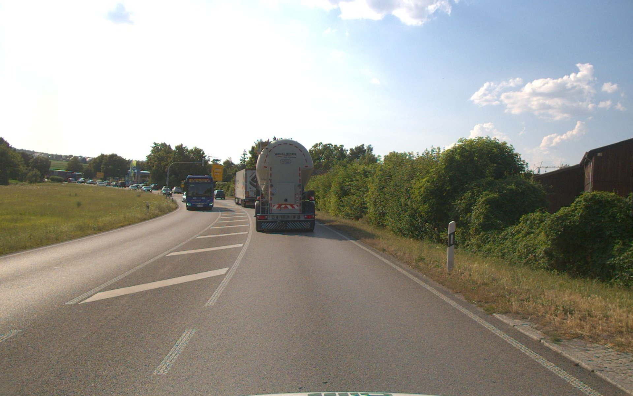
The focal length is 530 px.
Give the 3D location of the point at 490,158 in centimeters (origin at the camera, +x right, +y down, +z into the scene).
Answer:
(574, -116, 1808)

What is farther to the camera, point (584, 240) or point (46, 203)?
point (46, 203)

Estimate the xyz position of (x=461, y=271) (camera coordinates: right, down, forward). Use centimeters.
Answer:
(275, 144, 1048)

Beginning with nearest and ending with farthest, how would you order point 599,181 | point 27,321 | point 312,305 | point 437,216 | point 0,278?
point 27,321
point 312,305
point 0,278
point 437,216
point 599,181

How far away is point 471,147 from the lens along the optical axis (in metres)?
17.5

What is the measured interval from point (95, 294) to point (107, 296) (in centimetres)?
29

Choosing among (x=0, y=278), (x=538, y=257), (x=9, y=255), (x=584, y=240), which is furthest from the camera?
(x=9, y=255)

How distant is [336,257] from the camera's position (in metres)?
13.5

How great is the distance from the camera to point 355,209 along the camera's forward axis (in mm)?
32995

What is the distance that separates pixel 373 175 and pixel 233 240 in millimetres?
14374

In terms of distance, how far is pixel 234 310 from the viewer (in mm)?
7127

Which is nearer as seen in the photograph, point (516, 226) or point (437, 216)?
point (516, 226)

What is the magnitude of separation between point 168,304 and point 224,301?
0.79 meters

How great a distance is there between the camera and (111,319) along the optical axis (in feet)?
21.7

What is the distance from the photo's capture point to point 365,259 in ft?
42.7

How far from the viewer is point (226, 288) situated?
29.0 ft

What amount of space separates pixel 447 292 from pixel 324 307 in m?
2.44

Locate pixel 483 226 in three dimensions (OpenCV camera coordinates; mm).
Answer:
(4686, 875, 15410)

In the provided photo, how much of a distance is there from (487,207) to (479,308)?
27.9 feet

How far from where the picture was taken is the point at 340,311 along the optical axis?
7.21 m

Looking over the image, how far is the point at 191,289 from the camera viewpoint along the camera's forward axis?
8.70 meters

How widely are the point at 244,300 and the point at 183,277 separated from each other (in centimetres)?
249

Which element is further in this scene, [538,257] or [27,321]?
[538,257]
